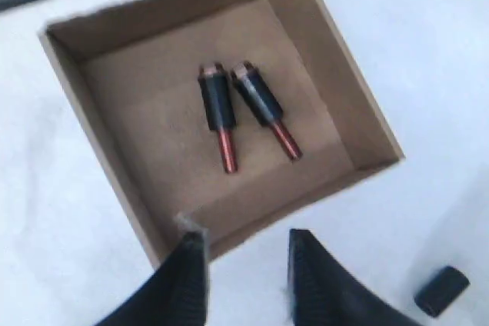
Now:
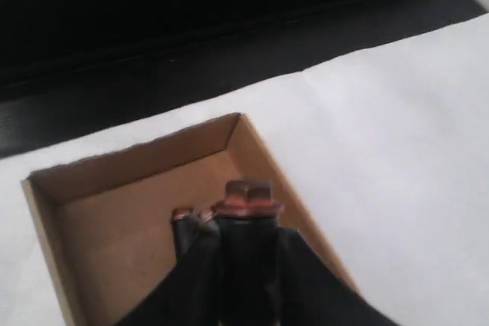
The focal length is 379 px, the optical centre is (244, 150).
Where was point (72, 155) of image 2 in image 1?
[90, 3]
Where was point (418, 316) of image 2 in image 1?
[461, 174]
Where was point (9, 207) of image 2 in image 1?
[34, 63]
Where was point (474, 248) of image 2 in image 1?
out of view
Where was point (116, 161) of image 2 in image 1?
[137, 10]
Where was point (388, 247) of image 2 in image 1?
[440, 104]
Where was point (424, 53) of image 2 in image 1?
out of view
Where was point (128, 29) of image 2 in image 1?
out of view
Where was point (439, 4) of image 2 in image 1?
out of view
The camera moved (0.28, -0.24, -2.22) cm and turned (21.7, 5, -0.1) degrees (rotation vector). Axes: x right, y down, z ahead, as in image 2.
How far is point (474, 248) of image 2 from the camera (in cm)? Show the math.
Match in image 1: out of view, so can't triangulate
Depth ~ 32.5 cm
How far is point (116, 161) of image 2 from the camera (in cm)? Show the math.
Match in image 1: (137, 10)
Lens distortion: small
Corrected for the turn = (137, 10) rotated by (-21.7, -5, 0.1) degrees = (108, 158)
Disparity in x = 108 - 116 = -8 px, too small to triangulate
Depth ~ 25.6 cm
